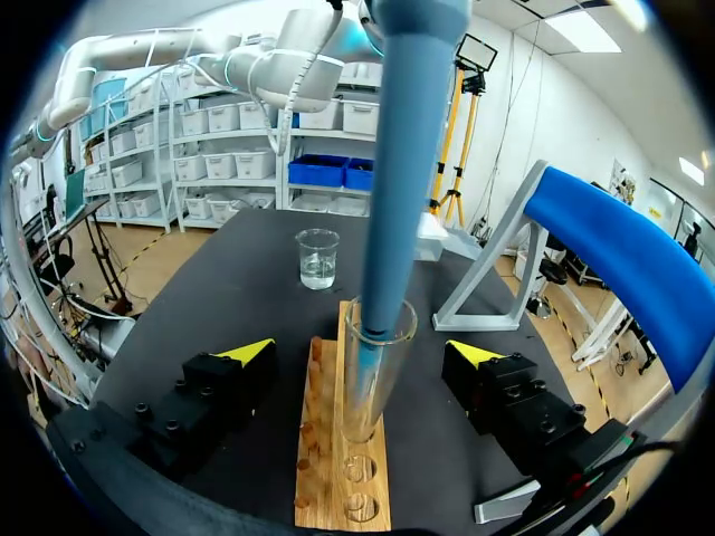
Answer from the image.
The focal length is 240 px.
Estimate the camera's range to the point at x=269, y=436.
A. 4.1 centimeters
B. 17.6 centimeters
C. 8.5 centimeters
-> B.
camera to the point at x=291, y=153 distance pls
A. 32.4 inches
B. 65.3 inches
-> B.
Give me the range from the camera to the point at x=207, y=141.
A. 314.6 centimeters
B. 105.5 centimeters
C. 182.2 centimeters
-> C.
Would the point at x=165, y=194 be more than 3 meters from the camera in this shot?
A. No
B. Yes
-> A.
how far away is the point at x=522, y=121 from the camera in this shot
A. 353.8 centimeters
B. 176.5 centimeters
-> B.
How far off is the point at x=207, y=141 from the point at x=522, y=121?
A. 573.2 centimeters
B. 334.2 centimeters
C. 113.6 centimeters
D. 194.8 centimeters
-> B.
